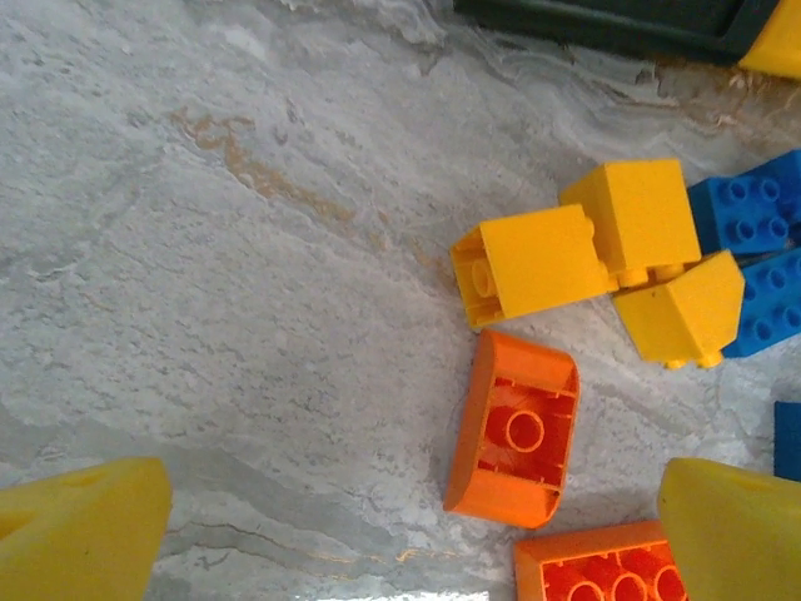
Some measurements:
1. Of the two sideways gaps around the yellow brick @ (635,200), is the gap to the left border the smaller one?
no
2. From the camera's view, if a tape measure were pulled out from the gripper to reach the yellow brick @ (635,200), which way would it extend, left or right?
right
